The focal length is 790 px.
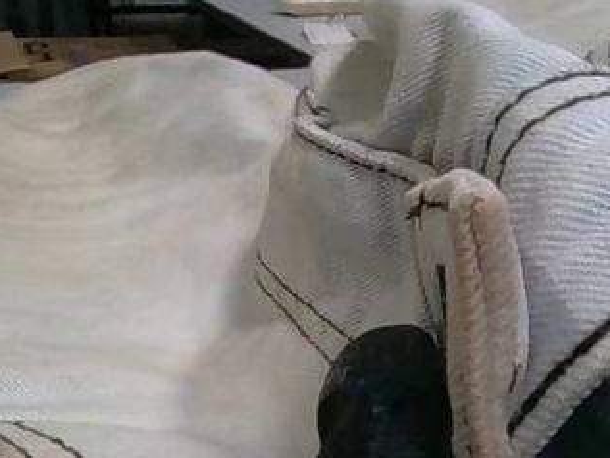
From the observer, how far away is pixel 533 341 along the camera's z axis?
6.5 cm

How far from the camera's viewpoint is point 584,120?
3.13 inches

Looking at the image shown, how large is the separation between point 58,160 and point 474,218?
27.0 cm

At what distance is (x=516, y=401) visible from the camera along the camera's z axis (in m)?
0.06

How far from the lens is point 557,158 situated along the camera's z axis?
0.08 metres

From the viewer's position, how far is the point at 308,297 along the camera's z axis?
14.7 cm

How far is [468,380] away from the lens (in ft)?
0.21

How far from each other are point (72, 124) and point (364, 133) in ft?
0.78

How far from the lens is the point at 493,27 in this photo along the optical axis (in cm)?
10.8

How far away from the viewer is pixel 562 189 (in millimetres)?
73

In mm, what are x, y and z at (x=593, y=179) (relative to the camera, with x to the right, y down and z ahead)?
(27, -5, 72)

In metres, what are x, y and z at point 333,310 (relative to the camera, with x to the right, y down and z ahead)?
(0.005, 0.015, 0.137)

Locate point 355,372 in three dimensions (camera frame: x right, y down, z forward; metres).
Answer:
(0.005, 0.014, 0.072)

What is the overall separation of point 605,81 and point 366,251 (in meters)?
0.05

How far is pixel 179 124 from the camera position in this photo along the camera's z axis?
1.036 ft
